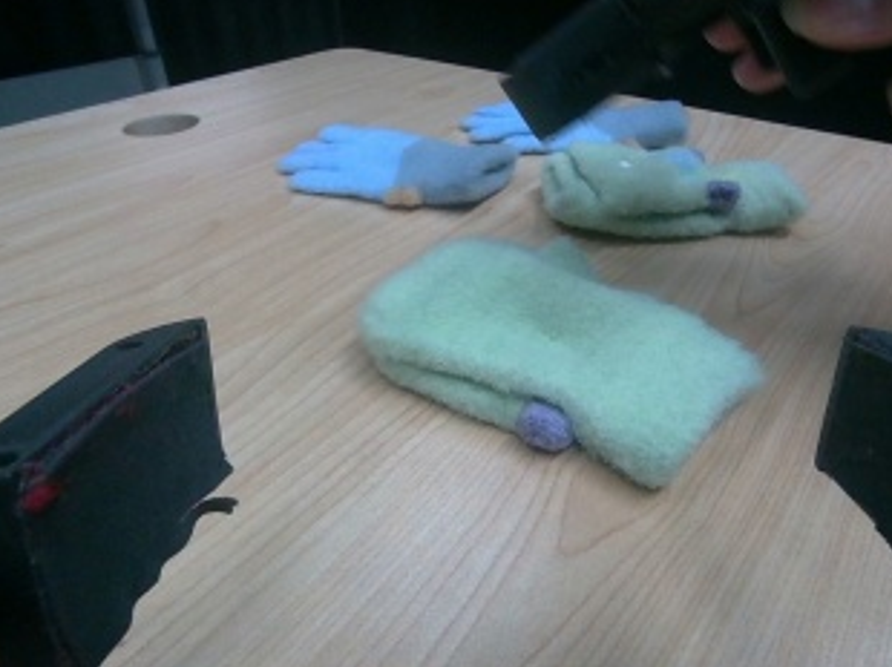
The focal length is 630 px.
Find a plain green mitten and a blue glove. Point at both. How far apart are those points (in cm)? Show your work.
Plain green mitten: at (579, 363), depth ≈ 17.8 cm
Blue glove: at (381, 165), depth ≈ 33.0 cm
Gap in the image plane ≈ 12.2 cm
Depth gap = 33.0 − 17.8 = 15.2 cm
Total distance = √(gap in the image plane² + depth gap²) = √(12.2² + 15.2²) = 19.5 cm
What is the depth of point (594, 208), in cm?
27.1
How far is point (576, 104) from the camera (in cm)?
17.9
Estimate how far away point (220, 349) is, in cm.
21.6
